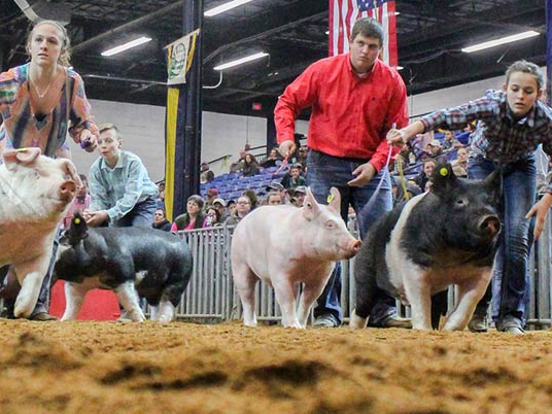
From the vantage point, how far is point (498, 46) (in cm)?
2920

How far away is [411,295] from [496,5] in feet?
69.6

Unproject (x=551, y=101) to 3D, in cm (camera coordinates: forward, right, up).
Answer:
(1184, 290, 111)

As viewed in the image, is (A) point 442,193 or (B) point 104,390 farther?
(A) point 442,193

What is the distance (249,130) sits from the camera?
36437mm

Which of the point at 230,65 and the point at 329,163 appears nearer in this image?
the point at 329,163

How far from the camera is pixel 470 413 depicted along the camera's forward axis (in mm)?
1789

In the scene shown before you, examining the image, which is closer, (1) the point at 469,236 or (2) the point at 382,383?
(2) the point at 382,383

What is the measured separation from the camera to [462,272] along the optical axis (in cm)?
625

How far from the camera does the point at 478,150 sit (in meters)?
6.89

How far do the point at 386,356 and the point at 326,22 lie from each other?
26.1m

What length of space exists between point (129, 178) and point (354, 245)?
9.06 ft

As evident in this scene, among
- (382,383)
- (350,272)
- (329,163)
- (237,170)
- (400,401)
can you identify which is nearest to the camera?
(400,401)

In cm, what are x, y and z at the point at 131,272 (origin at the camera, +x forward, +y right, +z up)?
(851, -110, -49)

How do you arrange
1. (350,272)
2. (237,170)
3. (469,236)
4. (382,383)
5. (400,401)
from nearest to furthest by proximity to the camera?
(400,401) → (382,383) → (469,236) → (350,272) → (237,170)

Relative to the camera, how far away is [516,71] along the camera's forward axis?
6.61 m

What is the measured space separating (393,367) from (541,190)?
25.9 ft

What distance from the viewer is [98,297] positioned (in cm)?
1210

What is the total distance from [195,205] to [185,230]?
2.05 metres

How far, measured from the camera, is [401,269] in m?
6.29

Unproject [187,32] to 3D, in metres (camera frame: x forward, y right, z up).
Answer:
(19.06, -1.51, 2.99)

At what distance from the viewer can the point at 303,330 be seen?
5.29 meters

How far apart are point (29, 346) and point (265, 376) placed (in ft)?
2.13
